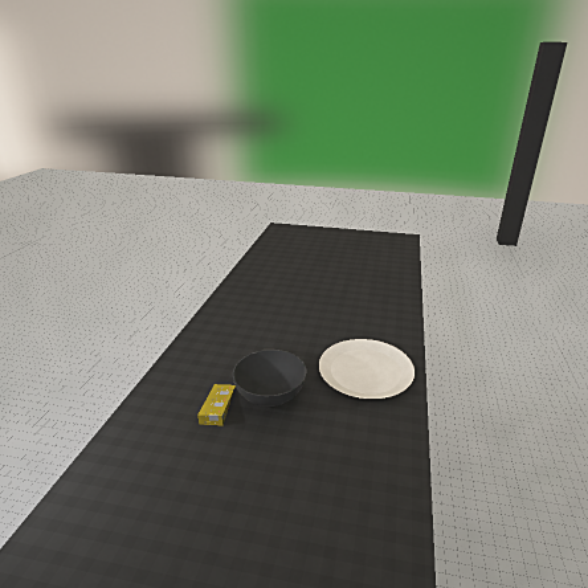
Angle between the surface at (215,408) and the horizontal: 11 degrees
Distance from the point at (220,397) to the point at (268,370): 136 millimeters
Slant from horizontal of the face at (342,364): 0 degrees
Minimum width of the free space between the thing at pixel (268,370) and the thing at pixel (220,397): 27 millimeters
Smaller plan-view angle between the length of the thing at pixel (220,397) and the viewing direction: 6 degrees
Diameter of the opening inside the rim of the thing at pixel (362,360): 232 millimeters
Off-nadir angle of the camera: 61 degrees
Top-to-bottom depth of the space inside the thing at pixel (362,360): 13 millimeters
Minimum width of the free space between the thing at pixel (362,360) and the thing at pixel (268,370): 57 millimeters
